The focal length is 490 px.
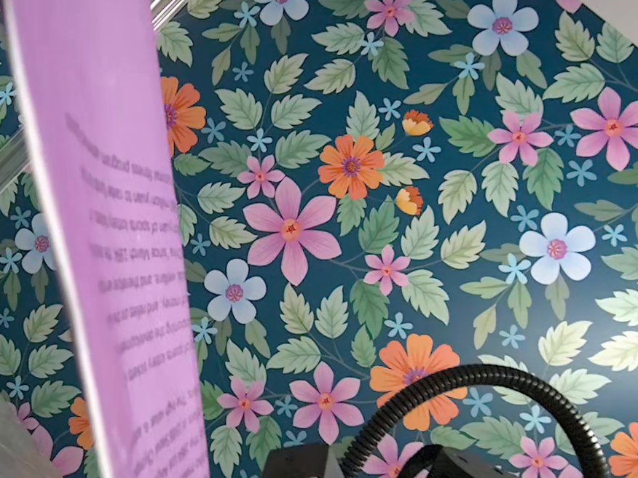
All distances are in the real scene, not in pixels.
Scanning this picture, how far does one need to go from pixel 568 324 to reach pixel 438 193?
0.750 feet

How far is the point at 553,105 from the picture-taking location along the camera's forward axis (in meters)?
0.815

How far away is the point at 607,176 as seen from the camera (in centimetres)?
81.5

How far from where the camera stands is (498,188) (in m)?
0.787

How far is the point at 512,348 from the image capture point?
76.2cm

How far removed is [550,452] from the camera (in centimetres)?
75.5

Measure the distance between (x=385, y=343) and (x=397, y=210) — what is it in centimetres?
17.3

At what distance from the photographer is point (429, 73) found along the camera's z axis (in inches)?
31.15

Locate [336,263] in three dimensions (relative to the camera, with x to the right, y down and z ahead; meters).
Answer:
(0.018, 0.033, 0.728)

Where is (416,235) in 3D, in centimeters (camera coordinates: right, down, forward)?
(12.0, -0.1, 75.6)

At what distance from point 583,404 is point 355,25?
564 mm

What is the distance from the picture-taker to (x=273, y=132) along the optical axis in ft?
2.414

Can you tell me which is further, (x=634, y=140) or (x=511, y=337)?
(x=634, y=140)

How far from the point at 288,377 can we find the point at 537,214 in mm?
387

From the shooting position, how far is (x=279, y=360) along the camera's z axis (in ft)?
2.284

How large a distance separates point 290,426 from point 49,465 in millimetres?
335

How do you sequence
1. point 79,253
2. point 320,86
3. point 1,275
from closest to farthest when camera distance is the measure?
1. point 79,253
2. point 1,275
3. point 320,86

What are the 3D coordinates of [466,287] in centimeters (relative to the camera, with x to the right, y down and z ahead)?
(18.3, 6.6, 76.0)

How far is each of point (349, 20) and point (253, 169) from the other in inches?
9.42

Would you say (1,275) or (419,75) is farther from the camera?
(419,75)

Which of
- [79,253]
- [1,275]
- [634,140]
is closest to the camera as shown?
[79,253]

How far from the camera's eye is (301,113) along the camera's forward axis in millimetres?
748
